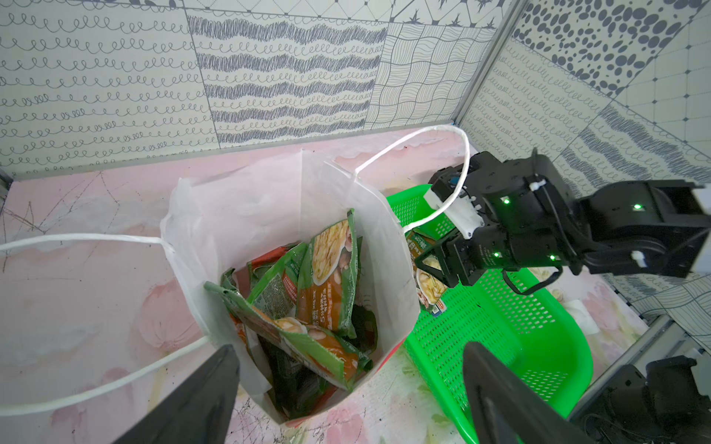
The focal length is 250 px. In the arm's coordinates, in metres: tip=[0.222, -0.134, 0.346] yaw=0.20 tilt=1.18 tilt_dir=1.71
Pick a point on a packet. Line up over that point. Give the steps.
Packet: pixel (329, 265)
Going straight down, the gripper lands at: (314, 419)
Offset right in the image ≈ -0.001 m
Offset up in the image ≈ 0.124 m
Image right, in the arm's axes = (cos(yaw), sin(yaw)) = (cos(0.20), sin(0.20)) = (0.980, 0.199)
Image up, in the arm's axes = (-sin(yaw), cos(yaw)) = (-0.199, 0.980)
Move = offset right · image right + offset up · image up = -0.001 · (0.980, 0.199) + 0.124 · (-0.199, 0.980) = (-0.026, 0.121) m
Goal = tip + move = (0.222, -0.134) + (-0.026, 0.121) = (0.196, -0.013) m
Length of the move = √((-0.026)² + 0.121²) = 0.124 m
Lined up to begin with (within 0.02 m)? 0.124 ≥ 0.02, so no
